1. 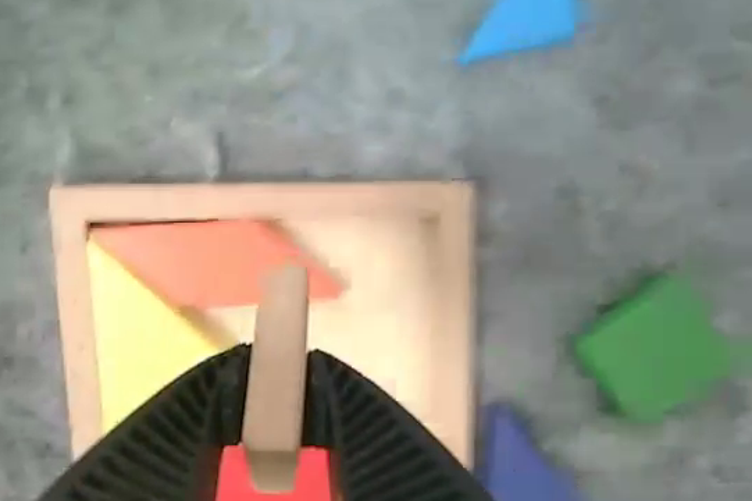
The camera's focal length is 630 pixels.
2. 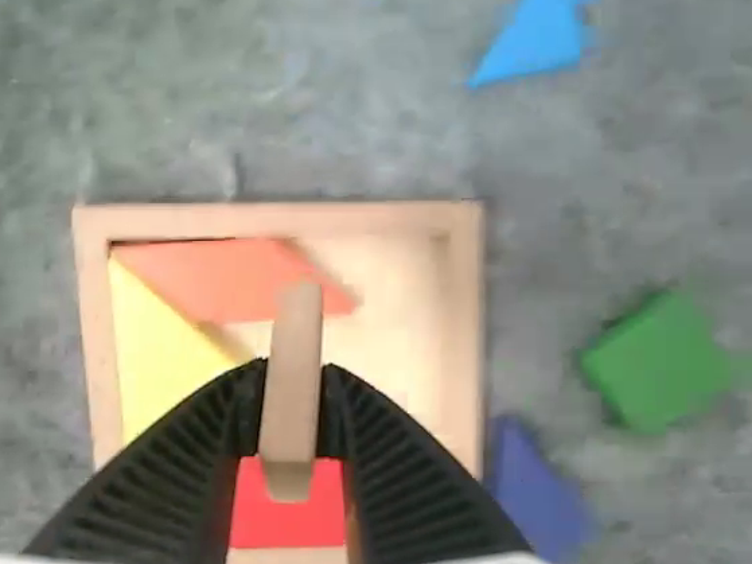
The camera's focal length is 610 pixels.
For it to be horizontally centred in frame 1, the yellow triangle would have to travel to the right.
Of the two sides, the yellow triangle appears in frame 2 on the left.
